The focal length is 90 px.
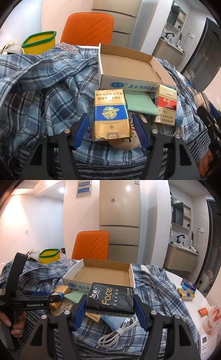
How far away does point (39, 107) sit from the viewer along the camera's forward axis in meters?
0.116

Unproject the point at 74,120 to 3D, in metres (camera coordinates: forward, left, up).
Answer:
(0.128, 0.060, -0.047)

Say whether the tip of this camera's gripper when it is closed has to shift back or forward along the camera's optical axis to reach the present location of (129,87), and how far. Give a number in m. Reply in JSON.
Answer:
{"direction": "forward", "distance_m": 0.055}

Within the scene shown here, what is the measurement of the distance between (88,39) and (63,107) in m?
0.516

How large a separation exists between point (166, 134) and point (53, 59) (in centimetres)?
34.6

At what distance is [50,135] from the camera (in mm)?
95

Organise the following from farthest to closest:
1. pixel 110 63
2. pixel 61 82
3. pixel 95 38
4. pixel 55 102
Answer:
pixel 95 38, pixel 110 63, pixel 61 82, pixel 55 102

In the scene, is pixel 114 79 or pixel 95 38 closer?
pixel 114 79

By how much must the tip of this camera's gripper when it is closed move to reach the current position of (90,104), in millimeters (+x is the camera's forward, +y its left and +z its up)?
(29, 37, 11)

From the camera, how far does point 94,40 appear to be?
483 mm

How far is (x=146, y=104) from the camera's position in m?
0.162

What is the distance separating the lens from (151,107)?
6.07 inches

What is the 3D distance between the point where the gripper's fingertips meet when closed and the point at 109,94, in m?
0.033

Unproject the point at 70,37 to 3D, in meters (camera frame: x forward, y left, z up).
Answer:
(0.457, 0.282, 0.389)

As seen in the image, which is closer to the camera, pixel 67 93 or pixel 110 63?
pixel 67 93

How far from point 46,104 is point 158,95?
225 millimetres

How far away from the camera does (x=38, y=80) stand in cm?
10.1

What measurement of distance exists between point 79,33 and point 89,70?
0.429 meters

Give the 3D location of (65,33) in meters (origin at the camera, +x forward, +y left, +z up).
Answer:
(0.433, 0.315, 0.421)

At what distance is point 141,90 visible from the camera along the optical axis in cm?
20.2

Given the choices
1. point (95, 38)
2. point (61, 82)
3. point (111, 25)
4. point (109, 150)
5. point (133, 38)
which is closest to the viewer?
point (109, 150)

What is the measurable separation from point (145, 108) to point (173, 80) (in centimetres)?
17.7

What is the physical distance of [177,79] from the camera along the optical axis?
27.5 centimetres

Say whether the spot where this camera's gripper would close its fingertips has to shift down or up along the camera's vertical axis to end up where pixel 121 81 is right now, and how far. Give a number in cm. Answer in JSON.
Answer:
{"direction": "up", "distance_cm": 5.8}

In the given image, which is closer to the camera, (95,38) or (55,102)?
(55,102)

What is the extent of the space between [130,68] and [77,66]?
0.550ft

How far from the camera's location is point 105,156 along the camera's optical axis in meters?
0.111
